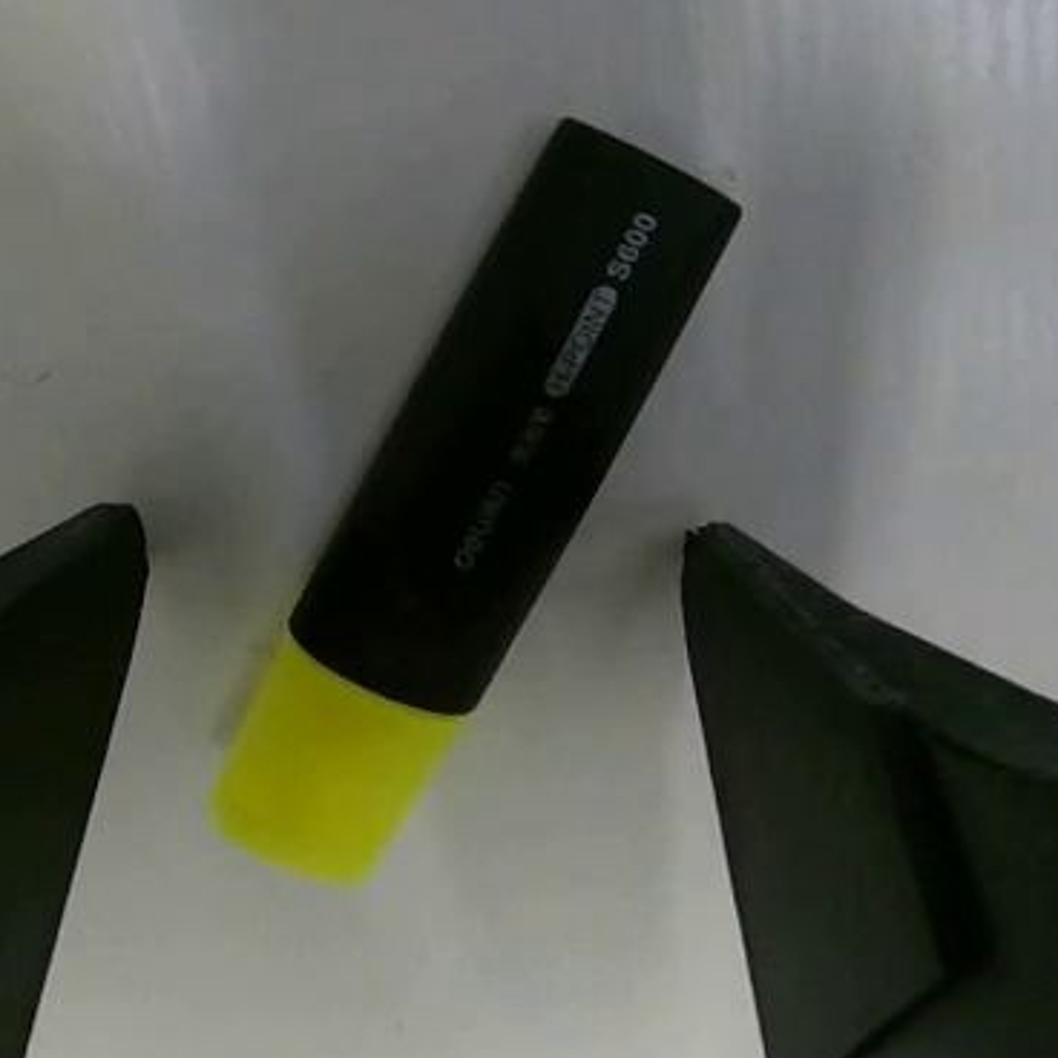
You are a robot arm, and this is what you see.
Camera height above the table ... 0.136 metres
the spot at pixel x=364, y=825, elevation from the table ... 0.015 metres
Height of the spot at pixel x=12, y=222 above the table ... 0.000 metres
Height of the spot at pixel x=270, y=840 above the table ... 0.016 metres
